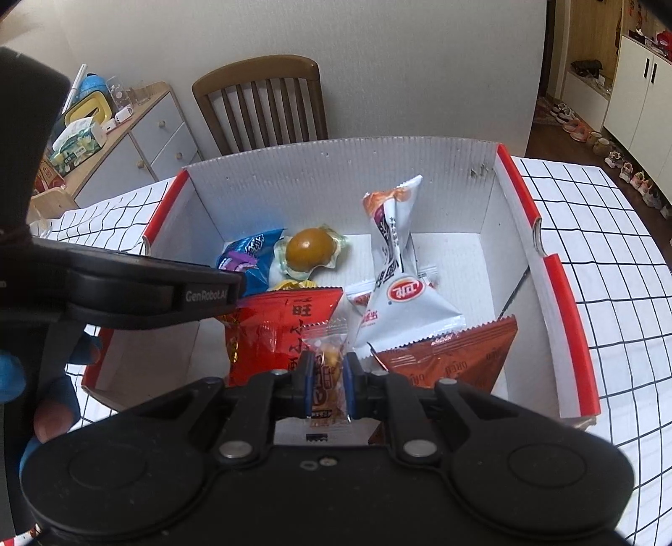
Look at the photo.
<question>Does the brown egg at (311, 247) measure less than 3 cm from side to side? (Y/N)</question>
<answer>N</answer>
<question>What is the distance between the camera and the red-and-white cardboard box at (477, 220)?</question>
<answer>26.9 cm</answer>
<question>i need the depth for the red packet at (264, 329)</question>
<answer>19.5 cm</answer>
